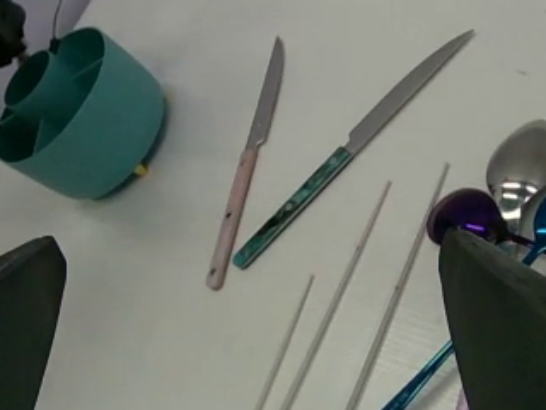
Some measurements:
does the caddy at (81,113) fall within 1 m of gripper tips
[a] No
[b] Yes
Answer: [b] Yes
